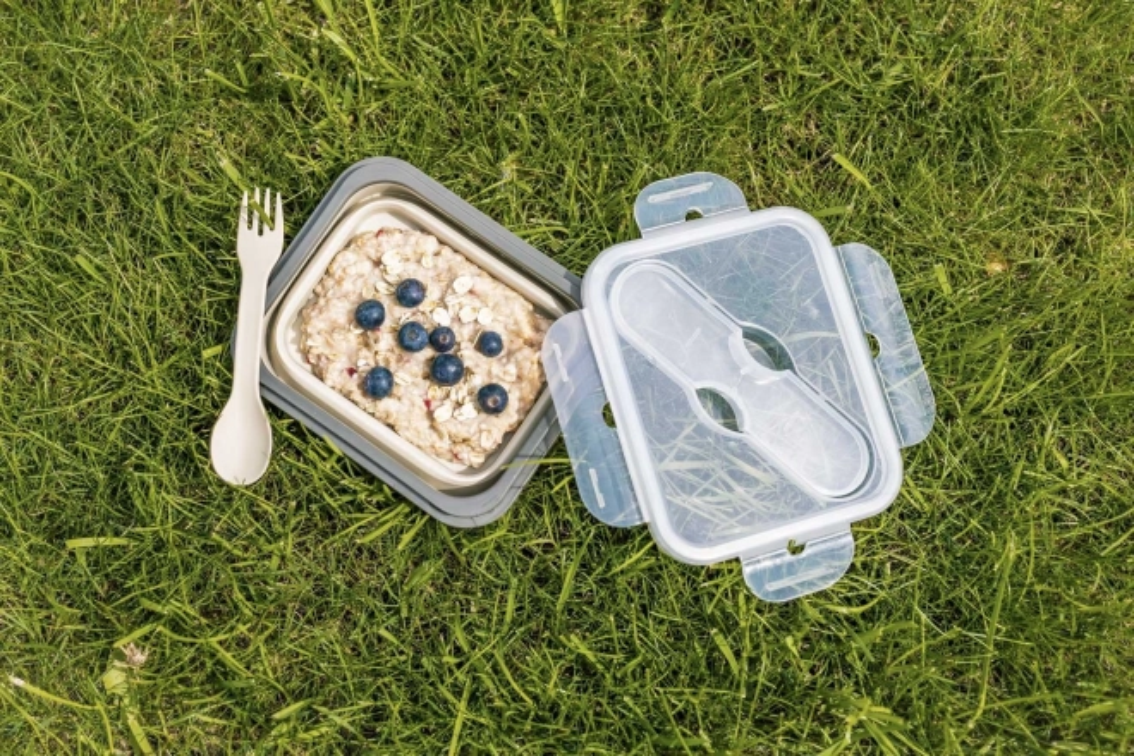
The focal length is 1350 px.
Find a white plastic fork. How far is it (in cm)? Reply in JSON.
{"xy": [244, 399], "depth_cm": 68.9}
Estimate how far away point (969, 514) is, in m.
0.747
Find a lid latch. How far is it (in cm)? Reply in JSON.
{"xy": [686, 201], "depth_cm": 69.8}
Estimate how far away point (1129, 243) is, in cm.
78.5
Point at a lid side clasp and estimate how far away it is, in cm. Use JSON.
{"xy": [588, 423], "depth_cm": 66.9}
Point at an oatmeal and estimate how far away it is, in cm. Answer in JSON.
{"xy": [413, 363], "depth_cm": 69.5}
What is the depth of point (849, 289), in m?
0.687
